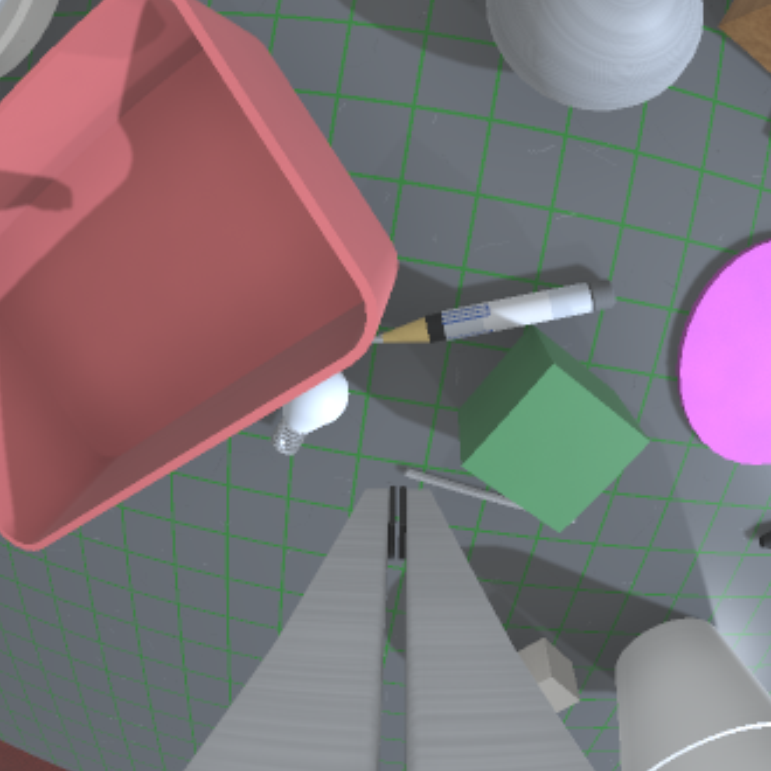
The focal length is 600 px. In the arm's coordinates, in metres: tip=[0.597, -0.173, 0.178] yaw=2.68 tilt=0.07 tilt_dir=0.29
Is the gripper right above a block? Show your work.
Block: pixel (547, 431)
Spot straight below the gripper: (416, 351)
Offset right in the picture ≈ 0.044 m
Offset up in the picture ≈ -0.010 m
Picture right, in the arm's axes = (cos(yaw), sin(yaw)) = (cos(2.68), sin(2.68)) = (-0.895, 0.445)
Picture up, in the arm's axes = (-sin(yaw), cos(yaw)) = (-0.445, -0.895)
Move = offset right × picture right + offset up × picture up = 0.044 × (-0.895, 0.445) + (-0.010) × (-0.445, -0.895) = (-0.035, 0.029) m
New position = tip + move = (0.597, -0.173) + (-0.035, 0.029) = (0.562, -0.144) m
Length of the move = √((-0.035)² + 0.029²) = 0.045 m
Lined up (within 0.02 m)? 0.045 ≥ 0.02, so no
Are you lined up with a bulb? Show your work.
Bulb: pixel (309, 412)
Spot straight below the gripper: (416, 351)
Offset right in the picture ≈ -0.036 m
Offset up in the picture ≈ -0.017 m
Picture right, in the arm's axes = (cos(yaw), sin(yaw)) = (cos(2.68), sin(2.68)) = (-0.895, 0.445)
Picture up, in the arm's axes = (-sin(yaw), cos(yaw)) = (-0.445, -0.895)
Move = offset right × picture right + offset up × picture up = -0.036 × (-0.895, 0.445) + (-0.017) × (-0.445, -0.895) = (0.040, -0.001) m
New position = tip + move = (0.597, -0.173) + (0.040, -0.001) = (0.637, -0.174) m
Length of the move = √(0.040² + (-0.001)²) = 0.040 m
Lined up (within 0.02 m)? 0.040 ≥ 0.02, so no
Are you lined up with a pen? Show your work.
Pen: pixel (505, 314)
Spot straight below the gripper: (416, 351)
Offset right in the picture ≈ 0.031 m
Offset up in the picture ≈ 0.019 m
Picture right, in the arm's axes = (cos(yaw), sin(yaw)) = (cos(2.68), sin(2.68)) = (-0.895, 0.445)
Picture up, in the arm's axes = (-sin(yaw), cos(yaw)) = (-0.445, -0.895)
Move = offset right × picture right + offset up × picture up = 0.031 × (-0.895, 0.445) + 0.019 × (-0.445, -0.895) = (-0.036, -0.003) m
New position = tip + move = (0.597, -0.173) + (-0.036, -0.003) = (0.561, -0.176) m
Length of the move = √((-0.036)² + (-0.003)²) = 0.036 m
Lined up (within 0.02 m)? 0.036 ≥ 0.02, so no
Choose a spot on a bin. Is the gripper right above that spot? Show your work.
Bin: pixel (124, 267)
Spot straight below the gripper: (416, 351)
Offset right in the picture ≈ -0.117 m
Offset up in the picture ≈ 0.030 m
Picture right, in the arm's axes = (cos(yaw), sin(yaw)) = (cos(2.68), sin(2.68)) = (-0.895, 0.445)
Picture up, in the arm's axes = (-sin(yaw), cos(yaw)) = (-0.445, -0.895)
Move = offset right × picture right + offset up × picture up = -0.117 × (-0.895, 0.445) + 0.030 × (-0.445, -0.895) = (0.091, -0.079) m
New position = tip + move = (0.597, -0.173) + (0.091, -0.079) = (0.688, -0.252) m
Length of the move = √(0.091² + (-0.079)²) = 0.121 m
Lined up (within 0.02 m)? 0.121 ≥ 0.02, so no
